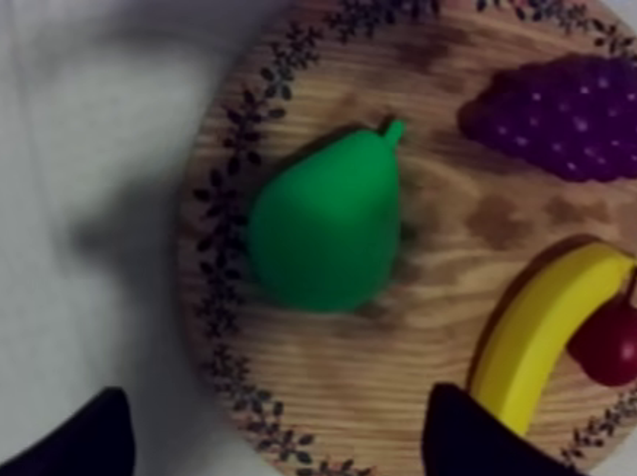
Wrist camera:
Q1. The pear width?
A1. 0.060 m.

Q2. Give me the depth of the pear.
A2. 0.215 m.

